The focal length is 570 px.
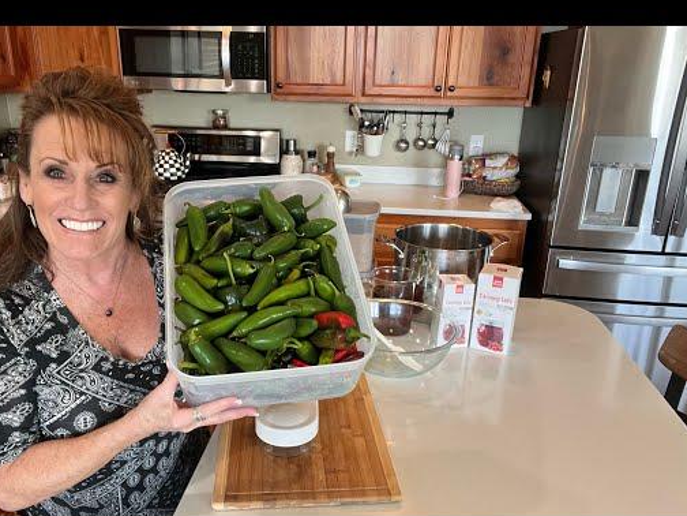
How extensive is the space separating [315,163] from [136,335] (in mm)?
2483

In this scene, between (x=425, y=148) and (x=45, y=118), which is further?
(x=425, y=148)

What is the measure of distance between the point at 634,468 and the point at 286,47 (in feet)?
9.00

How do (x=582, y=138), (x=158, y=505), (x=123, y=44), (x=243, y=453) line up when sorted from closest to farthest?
(x=243, y=453) → (x=158, y=505) → (x=582, y=138) → (x=123, y=44)

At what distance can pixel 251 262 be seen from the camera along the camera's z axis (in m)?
1.03

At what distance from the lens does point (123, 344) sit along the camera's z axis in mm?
1222

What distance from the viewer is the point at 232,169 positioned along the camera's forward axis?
11.9 feet

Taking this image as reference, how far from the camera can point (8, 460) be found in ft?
3.36

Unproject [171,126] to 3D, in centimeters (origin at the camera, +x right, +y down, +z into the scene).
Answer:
(-113, -86, 370)

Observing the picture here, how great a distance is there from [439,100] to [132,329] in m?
2.45

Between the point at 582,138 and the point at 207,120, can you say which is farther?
the point at 207,120

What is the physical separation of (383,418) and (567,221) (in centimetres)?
196

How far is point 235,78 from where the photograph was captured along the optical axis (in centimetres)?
320

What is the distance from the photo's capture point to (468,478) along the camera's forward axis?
41.6 inches

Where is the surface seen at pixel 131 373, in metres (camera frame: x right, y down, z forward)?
(-0.44, 0.24, 1.16)

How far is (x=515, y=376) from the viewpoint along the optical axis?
4.72 ft

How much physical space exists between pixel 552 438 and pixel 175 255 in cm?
84

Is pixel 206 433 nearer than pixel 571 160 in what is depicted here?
Yes

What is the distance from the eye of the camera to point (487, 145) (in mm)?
3629

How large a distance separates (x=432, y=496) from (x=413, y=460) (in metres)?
0.10

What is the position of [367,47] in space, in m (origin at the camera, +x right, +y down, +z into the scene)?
(0.13, -1.15, 3.15)

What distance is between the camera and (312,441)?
1102 millimetres

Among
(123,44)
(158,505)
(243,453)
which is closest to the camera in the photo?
(243,453)
